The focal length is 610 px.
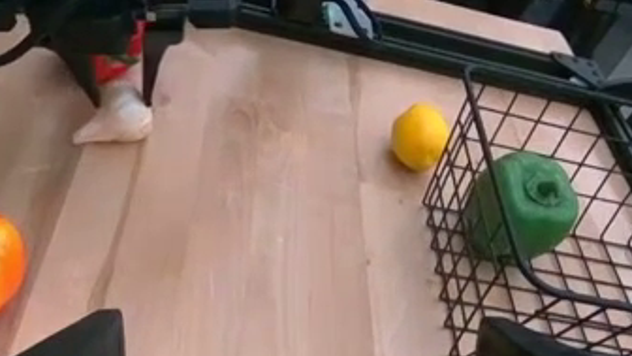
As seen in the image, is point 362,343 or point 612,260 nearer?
point 362,343

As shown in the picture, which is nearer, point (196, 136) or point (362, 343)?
point (362, 343)

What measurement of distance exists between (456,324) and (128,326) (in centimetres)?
24.1

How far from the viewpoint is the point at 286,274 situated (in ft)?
1.47

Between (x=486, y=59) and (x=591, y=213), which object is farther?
(x=486, y=59)

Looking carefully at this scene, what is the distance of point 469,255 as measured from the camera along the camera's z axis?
20.29 inches

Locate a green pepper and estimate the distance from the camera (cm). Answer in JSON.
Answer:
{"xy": [523, 204], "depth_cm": 47.7}

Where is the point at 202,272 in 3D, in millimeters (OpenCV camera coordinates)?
(-82, 67, 425)

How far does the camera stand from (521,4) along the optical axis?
222.6 centimetres

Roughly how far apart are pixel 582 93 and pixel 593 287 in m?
0.28

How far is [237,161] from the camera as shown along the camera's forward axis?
1.709ft

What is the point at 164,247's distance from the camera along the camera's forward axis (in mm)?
431

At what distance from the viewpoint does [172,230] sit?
1.455 feet

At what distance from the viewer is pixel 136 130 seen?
482mm

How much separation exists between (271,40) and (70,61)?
0.28 m

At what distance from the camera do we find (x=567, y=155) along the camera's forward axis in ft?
2.23

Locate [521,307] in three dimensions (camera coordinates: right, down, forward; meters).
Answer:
(0.162, 0.104, 0.496)

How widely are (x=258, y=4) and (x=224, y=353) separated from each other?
443 mm
